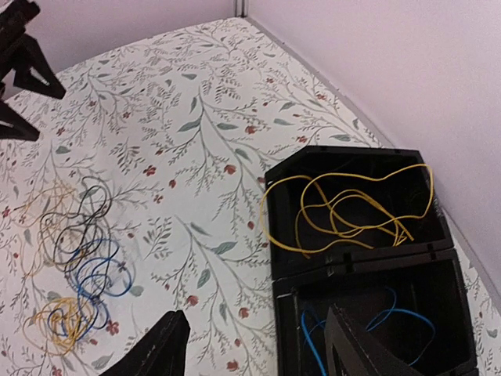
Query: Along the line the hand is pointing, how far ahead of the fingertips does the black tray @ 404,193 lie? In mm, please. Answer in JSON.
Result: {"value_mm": 191}
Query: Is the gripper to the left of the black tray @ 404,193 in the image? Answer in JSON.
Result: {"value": true}
